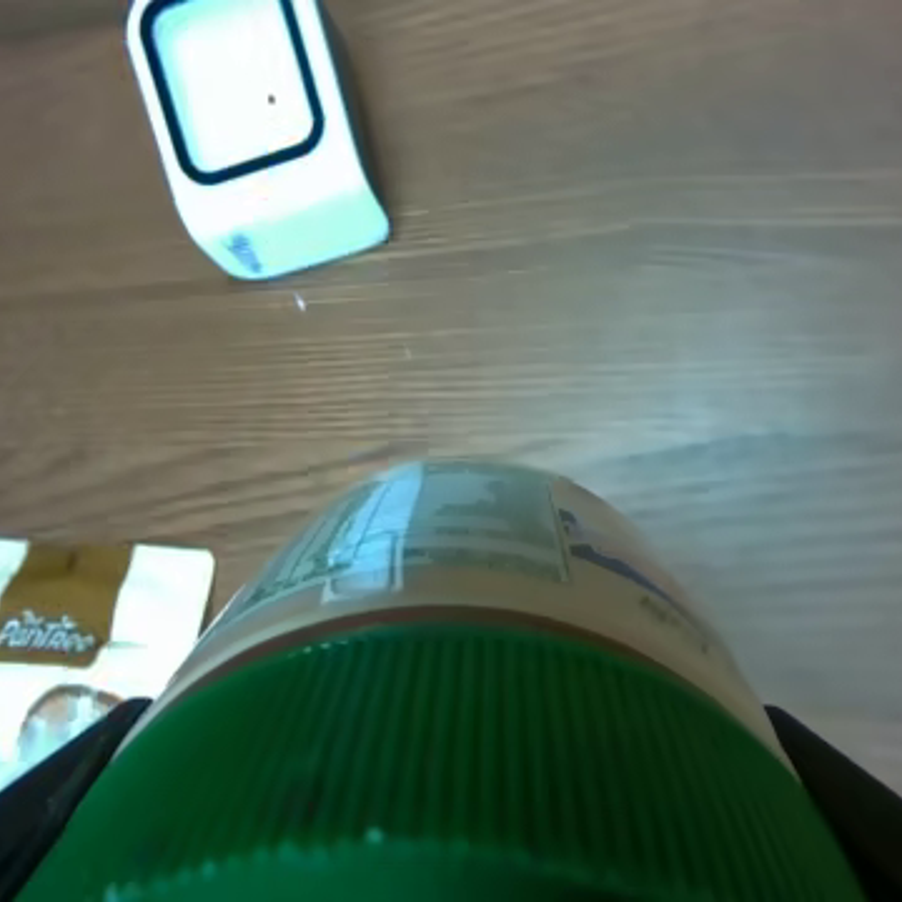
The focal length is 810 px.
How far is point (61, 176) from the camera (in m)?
0.47
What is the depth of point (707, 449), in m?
0.36
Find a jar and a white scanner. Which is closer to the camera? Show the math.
Jar: pixel (447, 727), depth ≈ 6.1 cm
White scanner: pixel (256, 126), depth ≈ 36.3 cm
Depths: 6.1 < 36.3
Closer: jar
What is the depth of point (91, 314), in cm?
44.8
